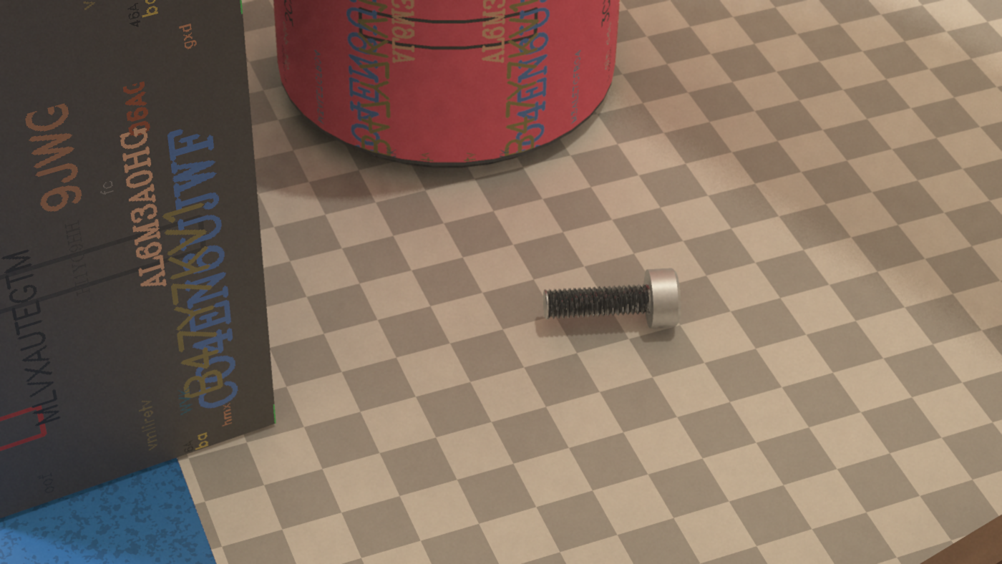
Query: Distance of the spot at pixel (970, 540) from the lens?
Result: The distance from the camera to the spot at pixel (970, 540) is 32.0 centimetres.
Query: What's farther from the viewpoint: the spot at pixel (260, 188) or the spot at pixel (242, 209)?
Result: Between the spot at pixel (260, 188) and the spot at pixel (242, 209), the one lying at greater depth is the spot at pixel (260, 188).
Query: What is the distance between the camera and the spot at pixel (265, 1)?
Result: The camera is separated from the spot at pixel (265, 1) by 47.1 centimetres.
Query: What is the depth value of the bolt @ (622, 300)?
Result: Along the camera's viewing axis, the bolt @ (622, 300) is 39.2 centimetres out.
